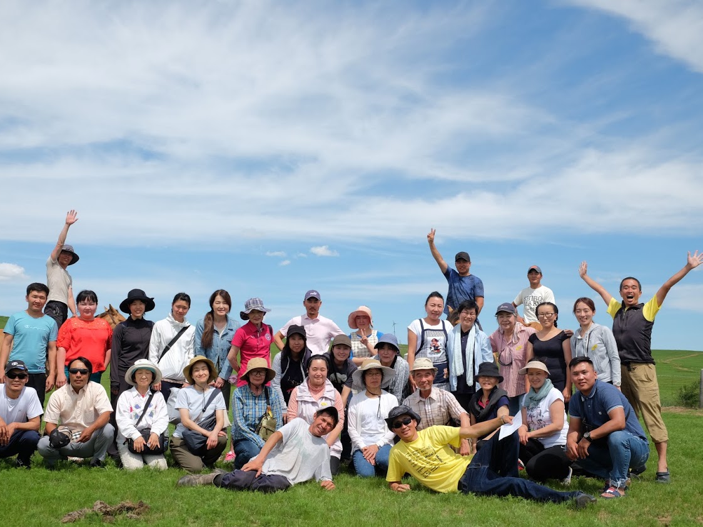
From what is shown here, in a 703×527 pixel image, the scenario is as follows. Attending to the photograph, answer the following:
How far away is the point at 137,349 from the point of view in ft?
31.3

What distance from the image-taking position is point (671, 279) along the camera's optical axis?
872 cm

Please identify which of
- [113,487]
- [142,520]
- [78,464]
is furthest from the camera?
[78,464]

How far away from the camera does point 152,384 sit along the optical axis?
8.89m

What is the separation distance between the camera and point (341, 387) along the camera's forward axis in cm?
916

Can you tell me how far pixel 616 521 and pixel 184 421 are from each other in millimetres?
5617

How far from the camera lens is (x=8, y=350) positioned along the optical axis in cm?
915

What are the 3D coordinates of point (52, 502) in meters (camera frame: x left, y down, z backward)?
(3.44, 2.75, -6.82)

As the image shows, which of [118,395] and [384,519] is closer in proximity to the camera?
[384,519]

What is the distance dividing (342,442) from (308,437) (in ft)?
4.72

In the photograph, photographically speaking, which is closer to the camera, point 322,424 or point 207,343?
point 322,424

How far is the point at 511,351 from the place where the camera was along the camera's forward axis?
367 inches

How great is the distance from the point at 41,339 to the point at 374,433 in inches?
212

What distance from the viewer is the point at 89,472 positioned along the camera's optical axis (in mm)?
8127

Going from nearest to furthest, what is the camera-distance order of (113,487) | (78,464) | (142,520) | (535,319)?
(142,520), (113,487), (78,464), (535,319)

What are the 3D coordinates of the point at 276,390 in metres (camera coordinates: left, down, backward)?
(1.09, 1.84, -8.66)

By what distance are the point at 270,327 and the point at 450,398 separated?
311 cm

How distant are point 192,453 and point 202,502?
1845 mm

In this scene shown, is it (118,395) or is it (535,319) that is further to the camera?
(535,319)

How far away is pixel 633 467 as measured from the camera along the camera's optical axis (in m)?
8.00

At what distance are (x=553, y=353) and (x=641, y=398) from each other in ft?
4.39

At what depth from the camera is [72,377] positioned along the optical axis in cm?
851

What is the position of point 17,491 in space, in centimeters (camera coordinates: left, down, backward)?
(407, 278, -722)
